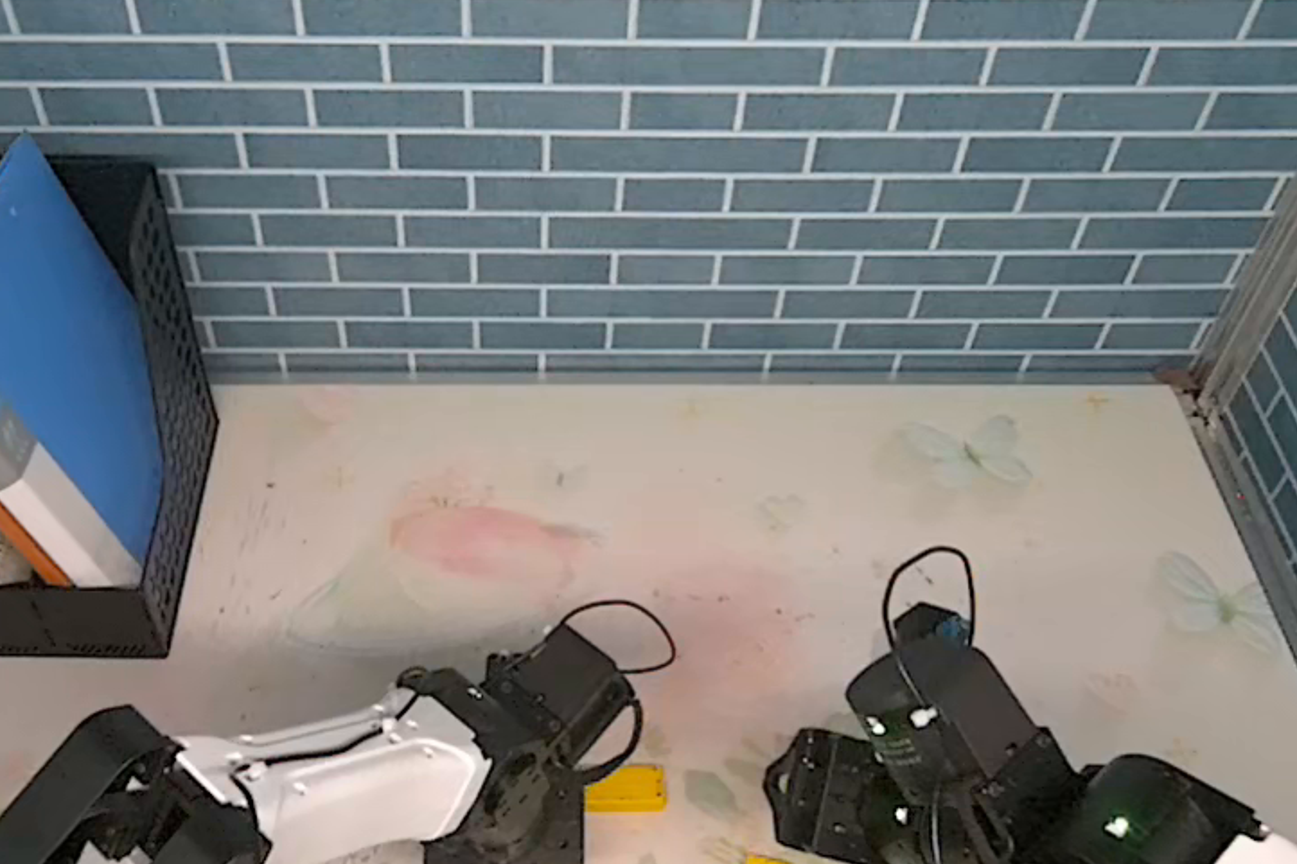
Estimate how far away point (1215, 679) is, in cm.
104.5
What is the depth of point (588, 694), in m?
0.772
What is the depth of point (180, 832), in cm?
49.2
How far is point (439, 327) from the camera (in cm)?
123.1
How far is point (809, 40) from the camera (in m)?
1.009
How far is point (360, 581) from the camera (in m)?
1.096
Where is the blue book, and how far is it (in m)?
(33, 324), 0.979 m
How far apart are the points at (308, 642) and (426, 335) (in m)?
0.333
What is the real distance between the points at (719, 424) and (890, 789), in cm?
58.8
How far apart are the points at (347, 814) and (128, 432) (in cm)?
55.8
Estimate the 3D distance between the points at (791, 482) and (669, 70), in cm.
37.2
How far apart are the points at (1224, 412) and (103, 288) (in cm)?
103.9
